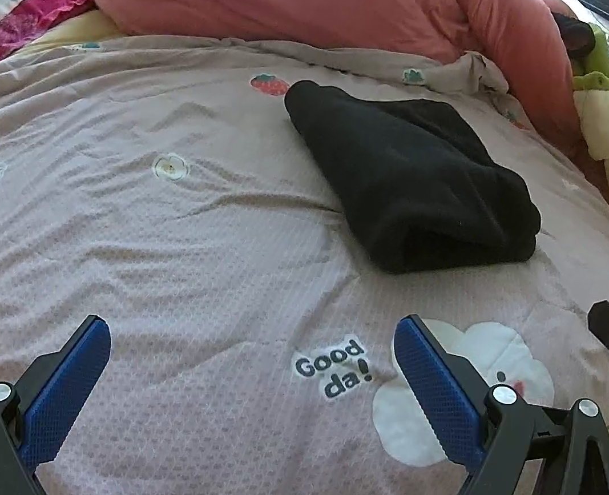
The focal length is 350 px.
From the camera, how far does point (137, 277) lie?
0.198m

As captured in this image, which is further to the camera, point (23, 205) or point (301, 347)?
point (23, 205)

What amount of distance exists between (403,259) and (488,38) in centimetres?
59.4

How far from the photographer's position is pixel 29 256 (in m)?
0.178

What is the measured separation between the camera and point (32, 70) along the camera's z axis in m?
0.333

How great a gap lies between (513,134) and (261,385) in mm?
599

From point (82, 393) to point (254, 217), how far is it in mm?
199

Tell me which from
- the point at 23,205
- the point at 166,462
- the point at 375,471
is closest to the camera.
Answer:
the point at 166,462

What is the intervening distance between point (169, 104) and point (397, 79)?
38.7cm

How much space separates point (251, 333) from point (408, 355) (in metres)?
0.102

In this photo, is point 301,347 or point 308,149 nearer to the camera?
point 301,347

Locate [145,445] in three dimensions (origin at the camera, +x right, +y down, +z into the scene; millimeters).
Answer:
(-67, 90, 128)

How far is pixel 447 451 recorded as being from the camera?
76mm

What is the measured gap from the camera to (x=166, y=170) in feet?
0.928

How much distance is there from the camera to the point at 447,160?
264 millimetres

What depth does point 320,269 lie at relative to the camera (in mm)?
238

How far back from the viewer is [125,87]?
1.231 feet

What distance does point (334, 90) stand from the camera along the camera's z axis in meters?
0.362

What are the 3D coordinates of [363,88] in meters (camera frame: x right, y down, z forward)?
(0.098, -0.245, 0.505)

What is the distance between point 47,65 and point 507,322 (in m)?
0.607

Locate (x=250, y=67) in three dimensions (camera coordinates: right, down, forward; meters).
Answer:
(-0.077, -0.278, 0.489)

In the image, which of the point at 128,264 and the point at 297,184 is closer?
the point at 128,264

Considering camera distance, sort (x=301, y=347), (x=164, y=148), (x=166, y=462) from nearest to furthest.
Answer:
(x=166, y=462) < (x=301, y=347) < (x=164, y=148)
